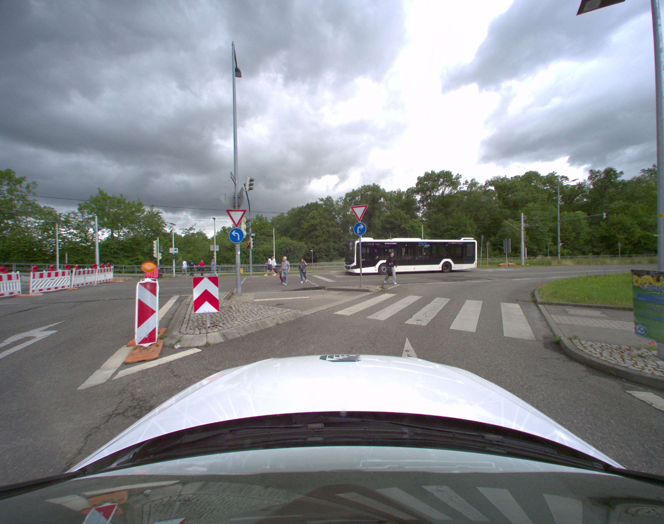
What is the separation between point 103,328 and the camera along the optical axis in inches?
222

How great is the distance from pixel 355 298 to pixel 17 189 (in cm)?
4486

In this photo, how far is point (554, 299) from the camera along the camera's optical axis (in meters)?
7.73

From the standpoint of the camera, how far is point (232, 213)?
10.0 m

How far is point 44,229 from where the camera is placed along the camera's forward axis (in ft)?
96.2

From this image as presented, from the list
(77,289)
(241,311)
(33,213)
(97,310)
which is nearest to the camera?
(241,311)

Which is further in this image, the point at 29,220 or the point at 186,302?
the point at 29,220

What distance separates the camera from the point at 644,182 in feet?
202

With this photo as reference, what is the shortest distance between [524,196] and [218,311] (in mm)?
75007

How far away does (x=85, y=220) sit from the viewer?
1360 inches

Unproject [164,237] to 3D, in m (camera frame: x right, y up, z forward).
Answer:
(-24.76, 3.24, 35.63)

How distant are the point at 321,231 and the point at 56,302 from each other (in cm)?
5343

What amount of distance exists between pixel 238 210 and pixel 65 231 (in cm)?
3526

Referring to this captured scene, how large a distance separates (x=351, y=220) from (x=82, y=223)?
5176cm

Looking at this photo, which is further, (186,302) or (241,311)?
(186,302)

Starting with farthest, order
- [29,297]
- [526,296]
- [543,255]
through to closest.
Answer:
1. [543,255]
2. [29,297]
3. [526,296]

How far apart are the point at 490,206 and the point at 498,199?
650 cm

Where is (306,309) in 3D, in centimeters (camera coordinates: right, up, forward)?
(-90, -143, 736)

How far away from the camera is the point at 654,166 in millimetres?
3408

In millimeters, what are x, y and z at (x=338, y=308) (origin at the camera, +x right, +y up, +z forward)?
(46, -1417, 7433)

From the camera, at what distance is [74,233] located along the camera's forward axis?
30471 mm

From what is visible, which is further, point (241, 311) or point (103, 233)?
point (103, 233)

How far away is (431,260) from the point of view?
2133cm
